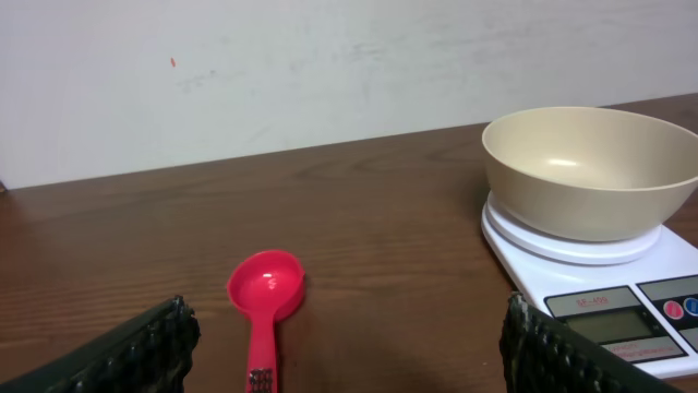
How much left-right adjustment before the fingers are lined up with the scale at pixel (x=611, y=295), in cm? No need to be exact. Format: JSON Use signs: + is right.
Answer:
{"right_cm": 19}
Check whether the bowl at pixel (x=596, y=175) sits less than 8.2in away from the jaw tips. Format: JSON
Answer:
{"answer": false}
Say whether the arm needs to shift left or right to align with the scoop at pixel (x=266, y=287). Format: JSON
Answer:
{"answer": "left"}
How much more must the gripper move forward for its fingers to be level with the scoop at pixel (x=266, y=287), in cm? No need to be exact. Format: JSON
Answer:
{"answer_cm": 18}
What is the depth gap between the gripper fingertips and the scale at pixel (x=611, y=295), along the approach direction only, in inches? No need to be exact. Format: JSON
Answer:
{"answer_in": 5}
